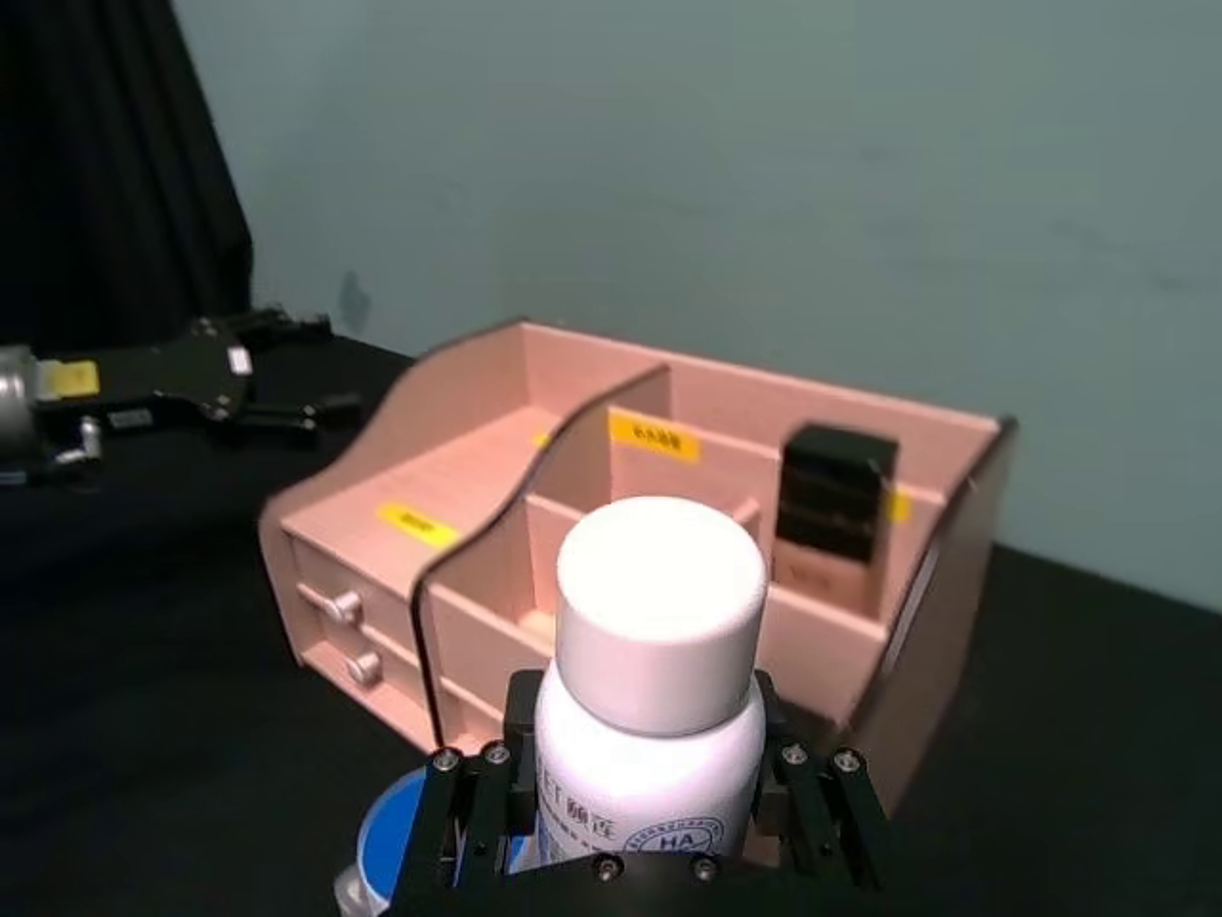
estimated width of the white cap at x=663, y=577 (millimeters): 31
distance between the white cap at x=663, y=577 and the white bottle at x=652, y=705 (millimeters): 20
